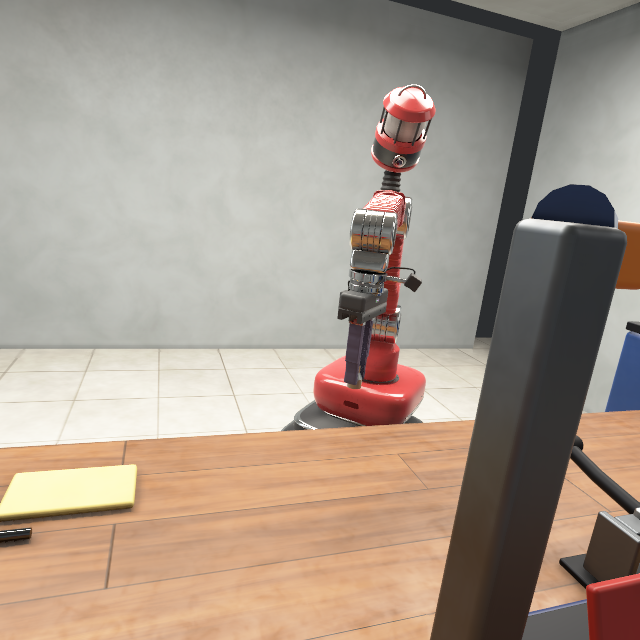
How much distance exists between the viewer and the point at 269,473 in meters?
0.92

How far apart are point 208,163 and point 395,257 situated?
2922 mm

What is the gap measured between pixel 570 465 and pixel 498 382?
2.856ft

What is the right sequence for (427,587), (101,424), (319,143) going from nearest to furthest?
(427,587) → (101,424) → (319,143)

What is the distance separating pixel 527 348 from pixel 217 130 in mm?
3806

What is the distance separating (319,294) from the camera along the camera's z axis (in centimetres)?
434.4

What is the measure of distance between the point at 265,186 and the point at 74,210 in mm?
1478

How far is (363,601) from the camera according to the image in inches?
25.48

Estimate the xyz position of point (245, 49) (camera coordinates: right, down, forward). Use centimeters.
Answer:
(-57.3, -207.9, 361.1)

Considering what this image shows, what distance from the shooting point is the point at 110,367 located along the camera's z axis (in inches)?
138.39

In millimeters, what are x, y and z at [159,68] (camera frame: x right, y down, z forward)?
(-1185, -1857, 3469)

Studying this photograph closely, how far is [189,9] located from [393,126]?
9.439ft

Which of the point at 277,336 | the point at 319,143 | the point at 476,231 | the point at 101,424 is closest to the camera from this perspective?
the point at 101,424

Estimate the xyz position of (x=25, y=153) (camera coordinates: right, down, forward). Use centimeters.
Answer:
(-210.3, -118.9, 335.6)

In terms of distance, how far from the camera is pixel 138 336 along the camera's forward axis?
3.94m

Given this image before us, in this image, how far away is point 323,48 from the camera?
3782 millimetres

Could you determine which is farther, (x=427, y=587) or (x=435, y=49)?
(x=435, y=49)

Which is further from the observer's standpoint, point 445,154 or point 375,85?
point 445,154

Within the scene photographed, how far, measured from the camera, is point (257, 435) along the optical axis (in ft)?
3.47

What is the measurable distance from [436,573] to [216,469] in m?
0.44

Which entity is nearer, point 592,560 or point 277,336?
point 592,560

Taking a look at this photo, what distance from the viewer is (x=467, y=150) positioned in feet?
14.48

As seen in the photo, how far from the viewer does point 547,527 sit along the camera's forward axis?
38.8cm
